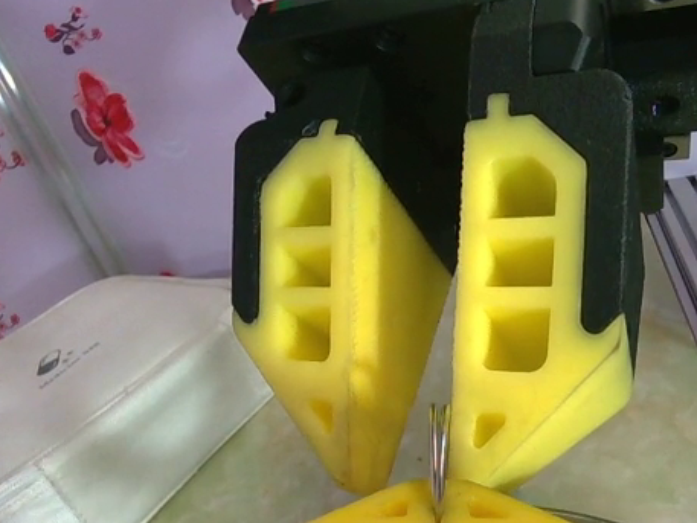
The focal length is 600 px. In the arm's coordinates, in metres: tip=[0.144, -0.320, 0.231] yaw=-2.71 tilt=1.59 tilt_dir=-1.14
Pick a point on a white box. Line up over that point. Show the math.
White box: at (52, 441)
Going straight down, the gripper lands at: (438, 474)
Offset right in the image ≈ -0.284 m
Offset up in the image ≈ 0.207 m
Image right, in the arm's axes = (cos(yaw), sin(yaw)) = (cos(-2.71), sin(-2.71)) = (-0.908, -0.418)
Image up, in the arm's axes = (-sin(yaw), cos(yaw)) = (0.418, -0.908)
Move = offset right * image right + offset up * image up = -0.284 * (-0.908, -0.418) + 0.207 * (0.418, -0.908) = (0.344, -0.069) m
Goal = tip + move = (0.144, -0.320) + (0.344, -0.069) = (0.488, -0.389) m
Length of the move = sqrt(0.344^2 + (-0.069)^2) = 0.351 m
Lined up before moving (within 0.02 m)? 0.351 >= 0.02, so no
